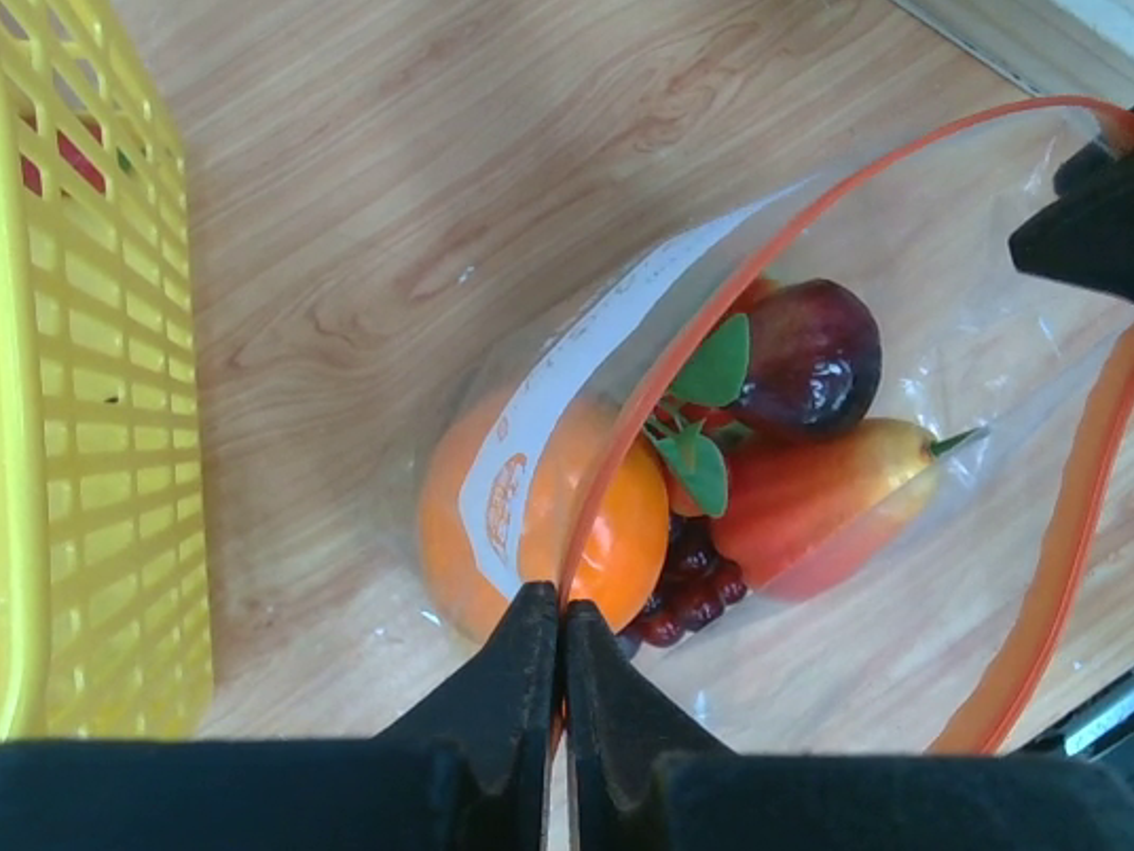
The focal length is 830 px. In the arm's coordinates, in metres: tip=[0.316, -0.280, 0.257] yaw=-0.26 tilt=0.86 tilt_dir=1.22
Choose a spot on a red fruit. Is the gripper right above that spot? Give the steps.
Red fruit: pixel (815, 363)
Going straight down, the gripper lands at: (513, 534)
Gap right in the image ≈ 0.083 m
Gap up in the image ≈ 0.060 m
Image right, in the arm's axes = (cos(yaw), sin(yaw)) = (cos(-0.26), sin(-0.26)) = (0.966, -0.257)
Image up, in the arm's axes = (-sin(yaw), cos(yaw)) = (0.257, 0.966)
Move = gap right × image right + gap up × image up = 0.083 × (0.966, -0.257) + 0.060 × (0.257, 0.966) = (0.096, 0.037) m
Target = tip + move = (0.316, -0.280) + (0.096, 0.037) = (0.412, -0.243) m
Length of the move = √(0.096² + 0.037²) = 0.103 m
Lined up (within 0.02 m)? 0.103 ≥ 0.02, so no
